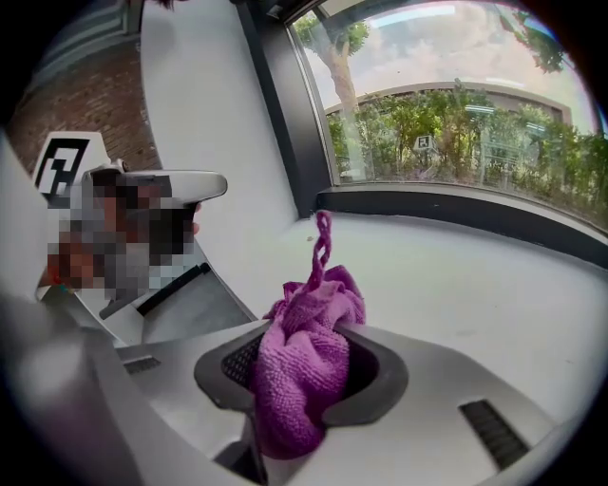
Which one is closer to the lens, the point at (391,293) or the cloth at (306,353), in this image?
The cloth at (306,353)
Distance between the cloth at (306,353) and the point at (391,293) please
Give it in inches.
Approximately 5.1 inches
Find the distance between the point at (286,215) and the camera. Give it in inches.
Approximately 14.2 inches
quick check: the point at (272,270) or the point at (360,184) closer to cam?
The point at (272,270)
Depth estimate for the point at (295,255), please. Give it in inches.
Approximately 9.8 inches
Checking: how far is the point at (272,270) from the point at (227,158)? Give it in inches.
Approximately 9.0 inches
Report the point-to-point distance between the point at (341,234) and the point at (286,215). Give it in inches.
Approximately 6.4 inches
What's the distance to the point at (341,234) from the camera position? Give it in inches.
Approximately 10.3 inches
